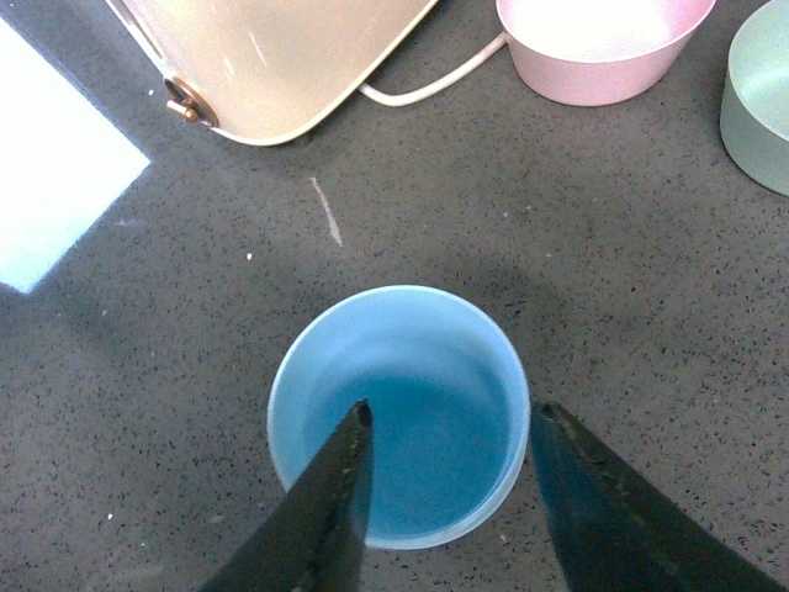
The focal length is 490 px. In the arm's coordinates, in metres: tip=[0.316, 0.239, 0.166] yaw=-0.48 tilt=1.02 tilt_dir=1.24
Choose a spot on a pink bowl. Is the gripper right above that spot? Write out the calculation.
Pink bowl: at (589, 46)
Where the gripper would land: (481, 490)
Error right in the picture ≈ 0.086 m
Error up in the picture ≈ 0.259 m
Picture right, in the arm's axes = (cos(yaw), sin(yaw)) = (cos(-0.48), sin(-0.48)) = (0.887, -0.462)
Picture up, in the arm's axes = (-sin(yaw), cos(yaw)) = (0.462, 0.887)
Move = error right * picture right + error up * picture up = 0.086 * (0.887, -0.462) + 0.259 * (0.462, 0.887) = (0.196, 0.190) m
Target = tip + move = (0.316, 0.239) + (0.196, 0.190) = (0.512, 0.429) m
Distance to move = sqrt(0.196^2 + 0.190^2) = 0.273 m
Lined up (within 0.02 m)? 0.273 >= 0.02, so no
